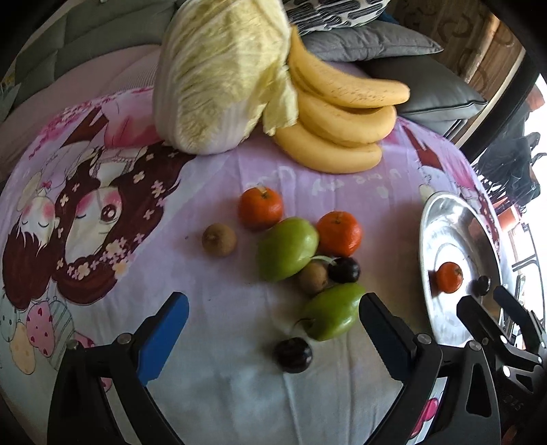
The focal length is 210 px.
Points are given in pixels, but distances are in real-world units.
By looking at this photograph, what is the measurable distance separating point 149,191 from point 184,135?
0.215 feet

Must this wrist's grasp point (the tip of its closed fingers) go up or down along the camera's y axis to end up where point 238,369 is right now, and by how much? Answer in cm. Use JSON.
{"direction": "down", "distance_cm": 6.4}

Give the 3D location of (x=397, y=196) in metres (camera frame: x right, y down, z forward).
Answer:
(0.157, -0.048, 0.226)

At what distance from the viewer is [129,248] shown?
154 millimetres

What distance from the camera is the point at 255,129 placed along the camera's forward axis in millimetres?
230

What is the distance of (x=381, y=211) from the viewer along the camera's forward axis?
21.2 centimetres

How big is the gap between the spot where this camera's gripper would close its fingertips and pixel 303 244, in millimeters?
41

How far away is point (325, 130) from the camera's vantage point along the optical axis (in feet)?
0.608

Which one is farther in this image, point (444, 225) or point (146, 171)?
point (444, 225)

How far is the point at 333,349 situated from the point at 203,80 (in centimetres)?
22.6

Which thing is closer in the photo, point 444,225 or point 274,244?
point 274,244

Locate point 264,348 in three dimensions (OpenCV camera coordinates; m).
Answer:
(-0.006, 0.085, 0.142)

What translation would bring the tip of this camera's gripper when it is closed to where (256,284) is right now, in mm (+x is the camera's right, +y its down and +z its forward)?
(-12, 4, 32)

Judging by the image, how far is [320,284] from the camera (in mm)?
154

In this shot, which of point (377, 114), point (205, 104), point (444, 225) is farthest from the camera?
point (444, 225)

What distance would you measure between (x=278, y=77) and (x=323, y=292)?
0.162m

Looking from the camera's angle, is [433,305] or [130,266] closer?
[130,266]

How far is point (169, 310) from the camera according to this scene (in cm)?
8.7

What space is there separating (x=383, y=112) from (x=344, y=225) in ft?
0.560

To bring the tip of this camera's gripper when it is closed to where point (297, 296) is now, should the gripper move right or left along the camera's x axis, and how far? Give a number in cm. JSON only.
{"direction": "right", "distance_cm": 2.0}

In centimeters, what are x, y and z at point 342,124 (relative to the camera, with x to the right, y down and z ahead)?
(7.0, -11.2, 18.2)

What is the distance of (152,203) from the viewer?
17.5 cm

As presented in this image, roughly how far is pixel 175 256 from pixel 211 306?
0.167ft

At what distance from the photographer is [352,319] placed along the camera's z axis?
139mm

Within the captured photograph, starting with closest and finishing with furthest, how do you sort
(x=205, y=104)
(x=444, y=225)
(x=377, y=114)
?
1. (x=205, y=104)
2. (x=377, y=114)
3. (x=444, y=225)

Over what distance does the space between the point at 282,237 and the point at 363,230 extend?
0.098 metres

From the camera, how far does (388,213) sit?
21.2 cm
